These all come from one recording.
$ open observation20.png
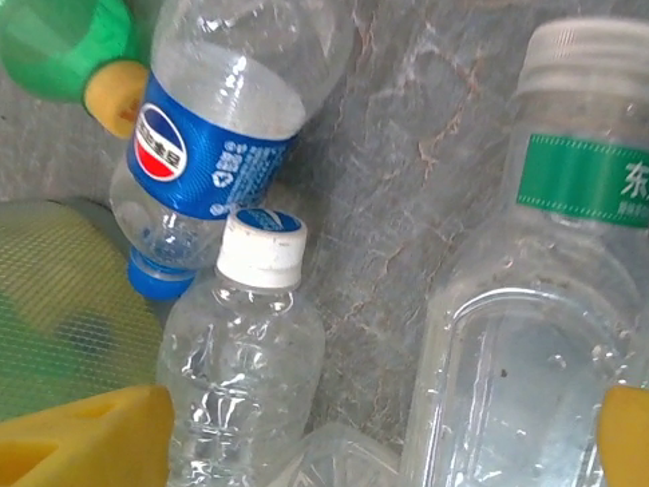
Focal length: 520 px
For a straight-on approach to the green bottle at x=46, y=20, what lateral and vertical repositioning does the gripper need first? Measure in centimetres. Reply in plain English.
14.5 cm to the left and 5.0 cm up to line up with the green bottle at x=46, y=20.
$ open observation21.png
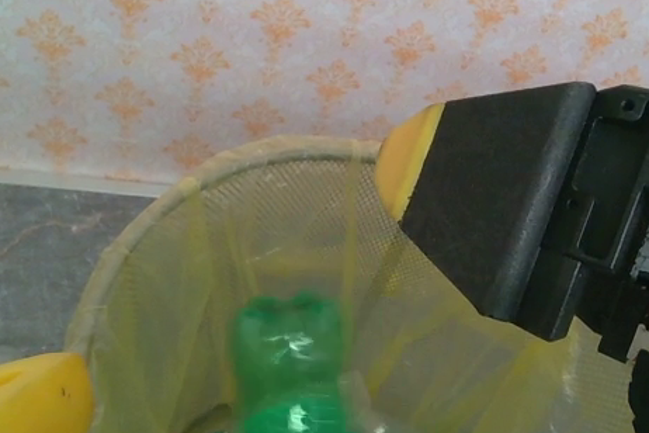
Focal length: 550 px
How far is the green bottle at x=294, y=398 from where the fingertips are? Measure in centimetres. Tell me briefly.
I estimate 30.5 cm.
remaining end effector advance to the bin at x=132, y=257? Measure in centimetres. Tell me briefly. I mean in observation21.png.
12.9 cm.
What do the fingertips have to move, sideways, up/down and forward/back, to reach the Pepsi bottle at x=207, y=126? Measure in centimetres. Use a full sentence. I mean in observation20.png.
Shift 5.9 cm to the left, 2.4 cm up and 9.8 cm forward.
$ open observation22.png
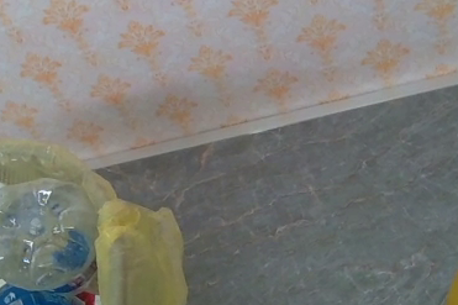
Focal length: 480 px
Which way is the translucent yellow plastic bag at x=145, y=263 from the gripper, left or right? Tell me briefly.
Hmm, left.
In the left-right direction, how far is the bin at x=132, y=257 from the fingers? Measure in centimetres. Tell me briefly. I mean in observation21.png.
Approximately 9.7 cm to the left.
